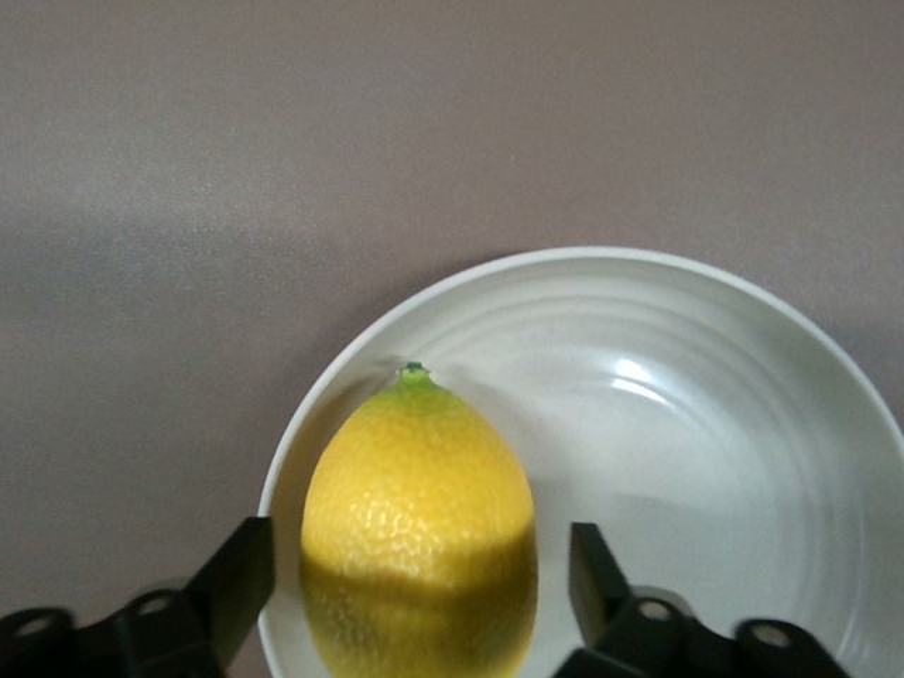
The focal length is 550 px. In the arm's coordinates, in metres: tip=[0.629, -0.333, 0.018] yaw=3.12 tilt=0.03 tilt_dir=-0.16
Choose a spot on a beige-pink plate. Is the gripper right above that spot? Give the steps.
Beige-pink plate: at (678, 466)
Going straight down, the gripper lands at: (422, 552)
Error right in the picture ≈ 0.081 m
Error up in the picture ≈ 0.021 m
Picture right, in the arm's axes = (cos(yaw), sin(yaw)) = (cos(3.12), sin(3.12)) = (-1.000, 0.022)
Picture up, in the arm's axes = (-sin(yaw), cos(yaw)) = (-0.022, -1.000)
Move = error right × picture right + error up × picture up = 0.081 × (-1.000, 0.022) + 0.021 × (-0.022, -1.000) = (-0.081, -0.019) m
Target = tip + move = (0.629, -0.333) + (-0.081, -0.019) = (0.548, -0.352) m
Length of the move = √((-0.081)² + (-0.019)²) = 0.083 m
Lined up (within 0.02 m)? 0.083 ≥ 0.02, so no
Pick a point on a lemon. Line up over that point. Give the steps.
Lemon: at (417, 509)
Going straight down, the gripper lands at: (422, 552)
Error right in the picture ≈ 0.003 m
Error up in the picture ≈ 0.029 m
Picture right, in the arm's axes = (cos(yaw), sin(yaw)) = (cos(3.12), sin(3.12)) = (-1.000, 0.022)
Picture up, in the arm's axes = (-sin(yaw), cos(yaw)) = (-0.022, -1.000)
Move = error right × picture right + error up × picture up = 0.003 × (-1.000, 0.022) + 0.029 × (-0.022, -1.000) = (-0.004, -0.029) m
Target = tip + move = (0.629, -0.333) + (-0.004, -0.029) = (0.625, -0.362) m
Length of the move = √((-0.004)² + (-0.029)²) = 0.029 m
Lined up before the move (within 0.02 m)? 0.029 ≥ 0.02, so no
